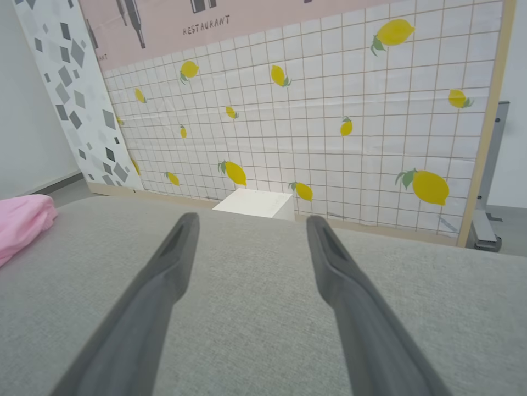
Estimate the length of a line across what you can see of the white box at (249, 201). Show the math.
Physical size: about 24.0 cm
Edge pixels: (223, 199), (294, 207)
Size in pixels = sqrt((294 - 223)^2 + (207 - 199)^2) = 71 px
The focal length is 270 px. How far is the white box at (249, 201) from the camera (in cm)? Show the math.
Distance from the camera = focal length * physical size / size in pixels = 270 * 24.0 / 71 = 91.3 cm
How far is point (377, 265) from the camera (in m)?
0.247
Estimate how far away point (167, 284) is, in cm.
8.2
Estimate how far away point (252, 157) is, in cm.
90.9
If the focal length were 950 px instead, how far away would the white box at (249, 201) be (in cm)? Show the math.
Distance from the camera = focal length * physical size / size in pixels = 950 * 24.0 / 71 = 321.1 cm
